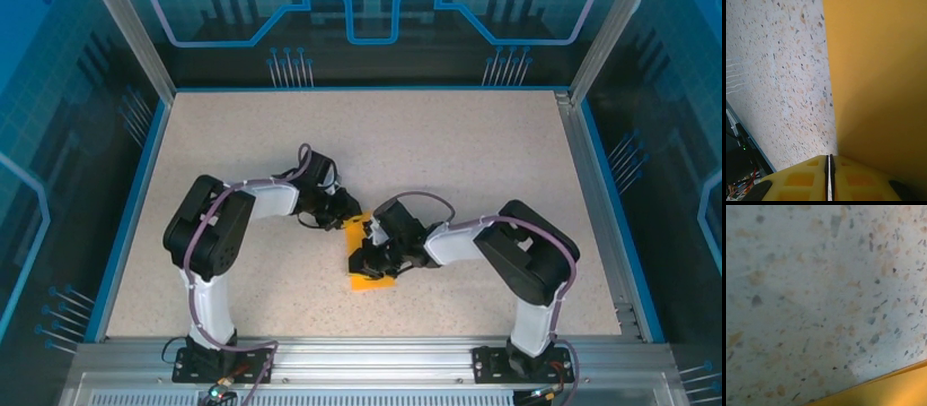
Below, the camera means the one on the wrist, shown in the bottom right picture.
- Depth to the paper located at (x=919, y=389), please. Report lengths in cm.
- 10.3 cm
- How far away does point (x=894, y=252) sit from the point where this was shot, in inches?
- 2.8 in
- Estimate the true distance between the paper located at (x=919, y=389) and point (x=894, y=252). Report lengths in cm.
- 6.1 cm
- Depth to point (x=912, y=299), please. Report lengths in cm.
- 8.2 cm
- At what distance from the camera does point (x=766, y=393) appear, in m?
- 0.064 m
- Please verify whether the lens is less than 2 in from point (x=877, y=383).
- No
